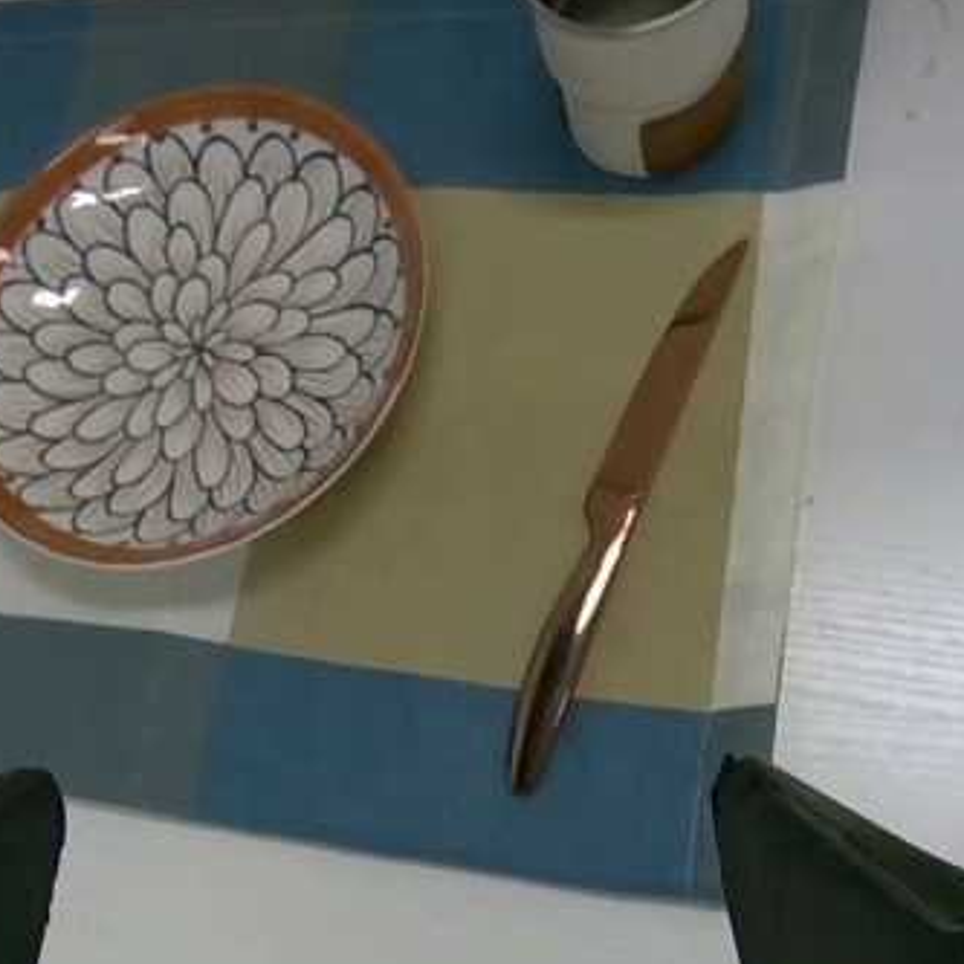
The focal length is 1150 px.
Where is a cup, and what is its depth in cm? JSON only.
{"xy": [635, 53], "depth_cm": 37.2}
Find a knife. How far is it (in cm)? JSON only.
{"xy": [655, 409], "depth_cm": 40.6}
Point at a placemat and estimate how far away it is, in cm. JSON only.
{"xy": [308, 684], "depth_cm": 41.6}
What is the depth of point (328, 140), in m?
0.443
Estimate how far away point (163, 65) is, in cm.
51.2
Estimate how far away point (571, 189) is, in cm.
43.9
